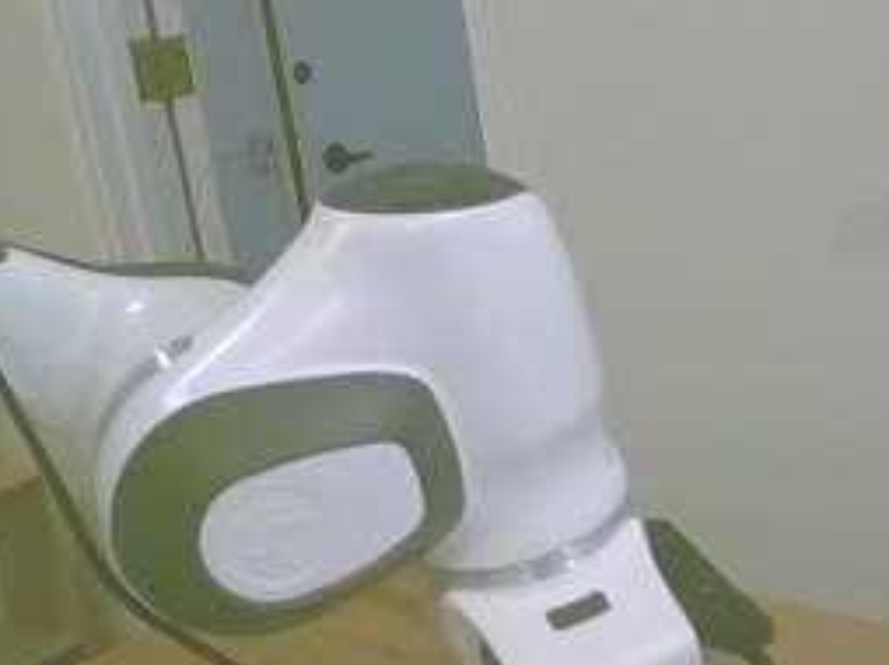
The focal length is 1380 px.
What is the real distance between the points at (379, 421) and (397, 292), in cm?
4.2
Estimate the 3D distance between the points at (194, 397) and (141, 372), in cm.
4.2
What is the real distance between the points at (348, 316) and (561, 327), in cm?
7.2
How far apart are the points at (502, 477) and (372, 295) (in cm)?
7.8
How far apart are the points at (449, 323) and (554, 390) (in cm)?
4.5
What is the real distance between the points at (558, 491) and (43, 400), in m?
0.196
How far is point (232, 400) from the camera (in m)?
0.421
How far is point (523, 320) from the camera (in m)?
0.454
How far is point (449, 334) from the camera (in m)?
0.446
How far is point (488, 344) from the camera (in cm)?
45.0
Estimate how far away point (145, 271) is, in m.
0.537
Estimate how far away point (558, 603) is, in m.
0.479
